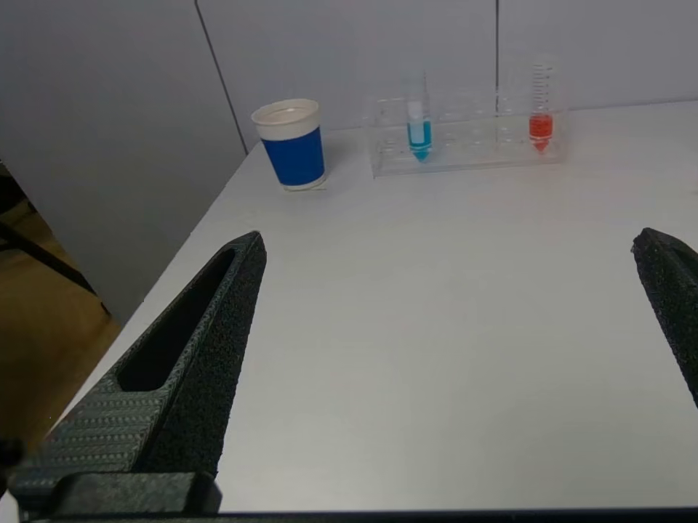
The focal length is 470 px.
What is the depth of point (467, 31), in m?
0.64
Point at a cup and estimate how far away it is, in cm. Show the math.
Location: (286, 120)
Edges: (283, 100), (292, 191)
Apparent size = sqrt((292 - 283)^2 + (191 - 100)^2) = 91 px
Actual size: about 11.2 cm
Distance from the camera = focal length * actual size / apparent size = 470 * 11.2 / 91 = 57.8 cm
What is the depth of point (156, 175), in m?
0.83
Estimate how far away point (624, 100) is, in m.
0.70
